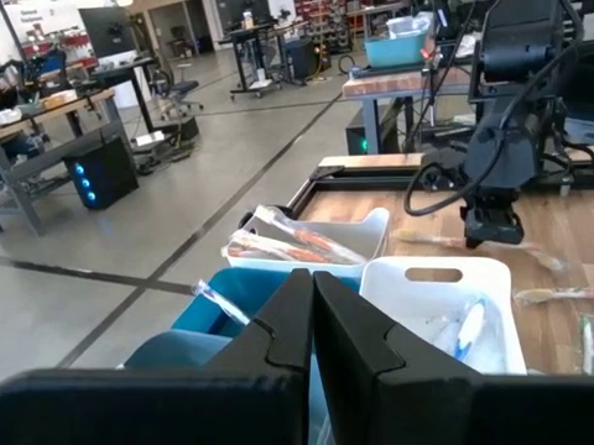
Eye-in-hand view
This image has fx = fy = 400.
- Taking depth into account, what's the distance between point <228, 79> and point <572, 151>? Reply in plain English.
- The distance of point <228, 79> from point <572, 151> is about 20.0ft.
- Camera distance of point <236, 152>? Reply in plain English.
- The estimated depth of point <236, 152> from the camera is 12.7ft.
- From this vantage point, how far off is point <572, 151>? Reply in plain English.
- Point <572, 151> lies at roughly 2.4ft from the camera.
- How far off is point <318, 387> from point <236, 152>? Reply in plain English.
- The segment joining point <236, 152> and point <318, 387> has a length of 12.0ft.
